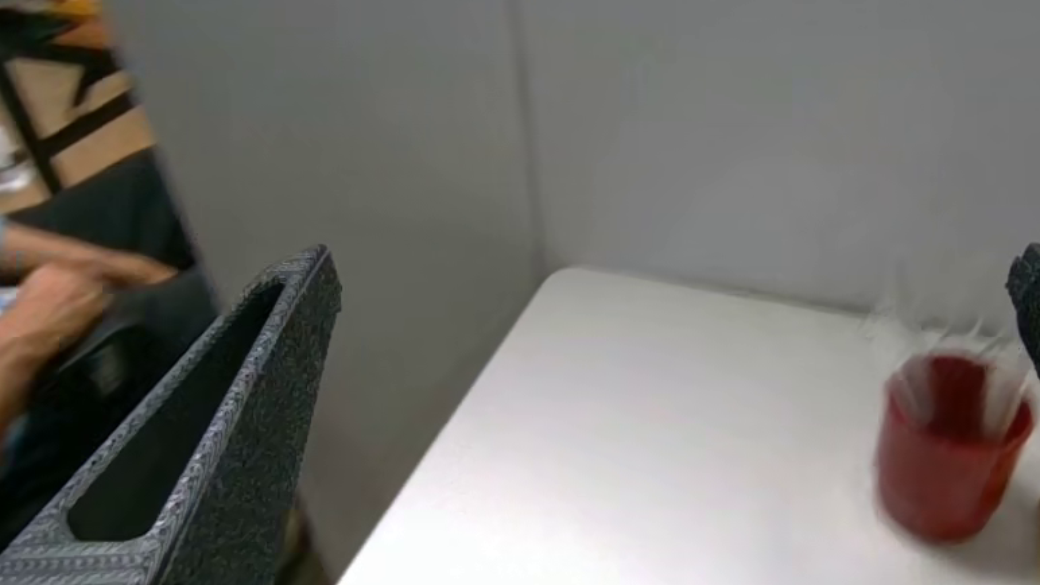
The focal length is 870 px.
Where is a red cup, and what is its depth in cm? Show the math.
Location: (946, 468)
Endpoints: (905, 529), (979, 361)
Size in the image = sqrt((979 - 905)^2 + (529 - 361)^2) = 184 px
Physical size ≈ 11.0 cm
Depth = focal length * physical size / size in the image = 870 * 11.0 / 184 = 52.0 cm
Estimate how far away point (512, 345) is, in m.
0.70
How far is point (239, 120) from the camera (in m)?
0.82
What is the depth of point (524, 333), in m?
0.71
